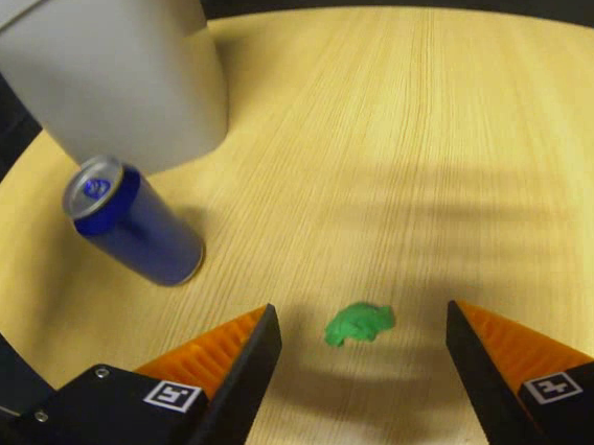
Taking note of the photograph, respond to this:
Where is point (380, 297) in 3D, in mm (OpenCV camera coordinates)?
(51, 56, 210)

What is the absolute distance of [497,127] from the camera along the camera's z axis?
26.1 cm

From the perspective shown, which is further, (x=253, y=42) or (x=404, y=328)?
(x=253, y=42)

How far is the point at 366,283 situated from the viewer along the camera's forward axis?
0.218 m

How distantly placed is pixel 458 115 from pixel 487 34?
221 mm

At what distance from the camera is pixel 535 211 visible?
208mm

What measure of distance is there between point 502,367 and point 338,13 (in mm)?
631

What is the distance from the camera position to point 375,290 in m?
0.214

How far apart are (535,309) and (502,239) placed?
0.063 meters

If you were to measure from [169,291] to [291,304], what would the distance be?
0.099m

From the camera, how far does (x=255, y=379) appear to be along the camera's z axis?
12.2 cm

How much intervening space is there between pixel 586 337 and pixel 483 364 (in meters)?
0.134

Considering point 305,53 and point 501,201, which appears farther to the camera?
point 305,53

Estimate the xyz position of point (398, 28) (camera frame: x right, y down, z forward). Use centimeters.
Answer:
(14.2, -31.9, 40.5)

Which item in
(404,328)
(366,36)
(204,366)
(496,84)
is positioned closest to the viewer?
(204,366)

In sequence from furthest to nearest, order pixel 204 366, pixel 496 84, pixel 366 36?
pixel 366 36 → pixel 496 84 → pixel 204 366

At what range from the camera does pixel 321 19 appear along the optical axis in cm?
47.9

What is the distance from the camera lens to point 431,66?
33.5 cm

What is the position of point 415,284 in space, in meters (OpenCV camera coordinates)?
(0.075, 0.048, 0.208)

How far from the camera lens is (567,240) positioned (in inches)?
7.41

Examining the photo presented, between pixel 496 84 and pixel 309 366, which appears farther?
pixel 496 84

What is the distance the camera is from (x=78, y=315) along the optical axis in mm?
256

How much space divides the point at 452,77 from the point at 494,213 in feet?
0.660
